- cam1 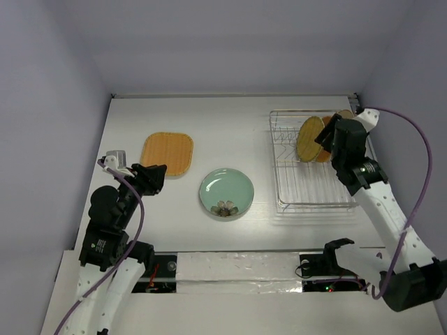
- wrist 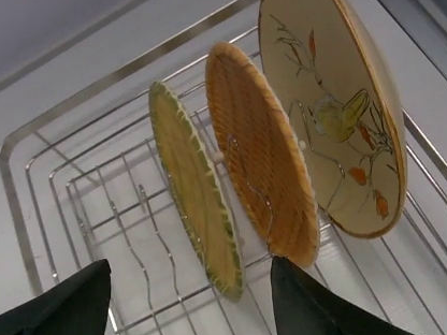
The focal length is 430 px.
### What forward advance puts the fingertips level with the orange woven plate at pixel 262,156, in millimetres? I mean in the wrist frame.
172 mm

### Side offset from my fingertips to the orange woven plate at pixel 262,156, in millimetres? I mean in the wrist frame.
Right 52 mm

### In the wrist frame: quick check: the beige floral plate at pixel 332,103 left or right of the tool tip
Right

